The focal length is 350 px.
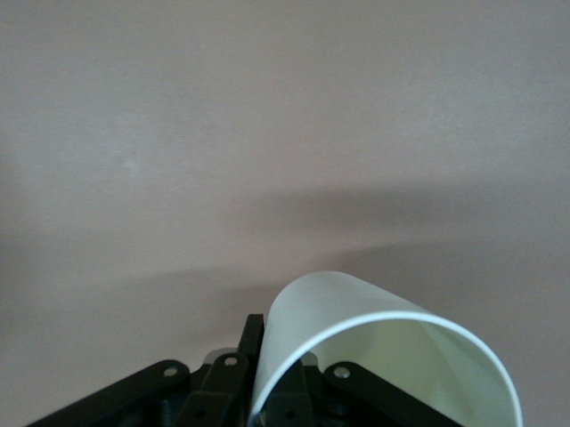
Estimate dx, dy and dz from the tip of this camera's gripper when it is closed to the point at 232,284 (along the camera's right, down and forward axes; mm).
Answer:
(-31, -12, 93)

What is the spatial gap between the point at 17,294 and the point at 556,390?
433 mm

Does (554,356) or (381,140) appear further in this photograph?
(554,356)

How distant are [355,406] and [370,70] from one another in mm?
223

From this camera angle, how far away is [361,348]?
21.6 cm

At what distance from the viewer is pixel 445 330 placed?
0.150 metres

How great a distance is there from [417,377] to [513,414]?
0.052 metres

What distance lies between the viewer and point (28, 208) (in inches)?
9.46

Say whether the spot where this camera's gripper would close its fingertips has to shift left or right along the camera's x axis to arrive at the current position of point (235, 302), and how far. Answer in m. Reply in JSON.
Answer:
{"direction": "left", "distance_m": 0.029}

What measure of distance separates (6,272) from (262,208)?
0.616 ft

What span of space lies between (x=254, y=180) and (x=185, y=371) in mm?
156

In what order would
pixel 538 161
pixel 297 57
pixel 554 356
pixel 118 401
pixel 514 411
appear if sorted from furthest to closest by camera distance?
pixel 554 356 > pixel 538 161 > pixel 297 57 > pixel 514 411 > pixel 118 401

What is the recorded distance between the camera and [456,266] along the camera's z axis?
0.886 ft

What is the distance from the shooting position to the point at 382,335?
19.8cm

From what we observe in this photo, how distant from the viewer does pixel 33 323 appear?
24.9 cm

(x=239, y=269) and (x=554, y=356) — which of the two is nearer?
(x=239, y=269)

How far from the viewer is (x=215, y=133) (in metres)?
0.245

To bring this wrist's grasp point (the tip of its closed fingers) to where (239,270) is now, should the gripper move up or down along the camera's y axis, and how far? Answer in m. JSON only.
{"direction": "up", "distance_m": 0.022}

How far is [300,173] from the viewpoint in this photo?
25.2cm

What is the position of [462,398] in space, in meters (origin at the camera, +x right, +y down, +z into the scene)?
(0.073, 0.075, 0.142)

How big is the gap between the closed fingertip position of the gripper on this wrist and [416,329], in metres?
0.077

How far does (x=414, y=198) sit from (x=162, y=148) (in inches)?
7.43

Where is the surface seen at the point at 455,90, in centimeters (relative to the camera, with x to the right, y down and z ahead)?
(12.5, -9.5, 25.5)

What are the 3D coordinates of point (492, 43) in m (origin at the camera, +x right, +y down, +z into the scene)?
(0.151, -0.129, 0.253)

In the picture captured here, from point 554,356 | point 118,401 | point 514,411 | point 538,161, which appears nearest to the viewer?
point 118,401

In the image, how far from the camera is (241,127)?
0.246 m
